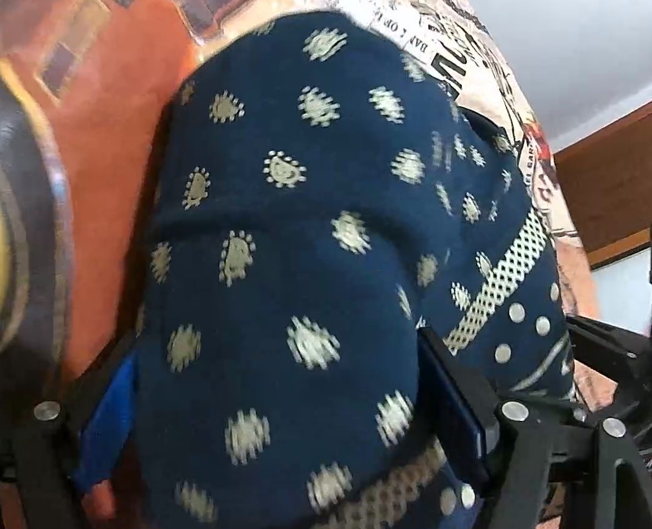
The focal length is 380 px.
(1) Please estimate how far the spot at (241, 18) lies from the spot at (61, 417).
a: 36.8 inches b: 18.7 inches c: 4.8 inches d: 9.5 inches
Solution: d
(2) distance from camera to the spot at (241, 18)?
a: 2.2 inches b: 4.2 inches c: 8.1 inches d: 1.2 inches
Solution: c
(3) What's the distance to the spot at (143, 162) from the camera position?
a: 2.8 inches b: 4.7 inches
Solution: b
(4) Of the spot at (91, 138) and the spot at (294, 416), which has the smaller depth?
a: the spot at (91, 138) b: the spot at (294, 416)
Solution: b
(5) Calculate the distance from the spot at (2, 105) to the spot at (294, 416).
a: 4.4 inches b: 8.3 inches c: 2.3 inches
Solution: a
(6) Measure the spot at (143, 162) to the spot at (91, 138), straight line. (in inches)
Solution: 0.9 inches
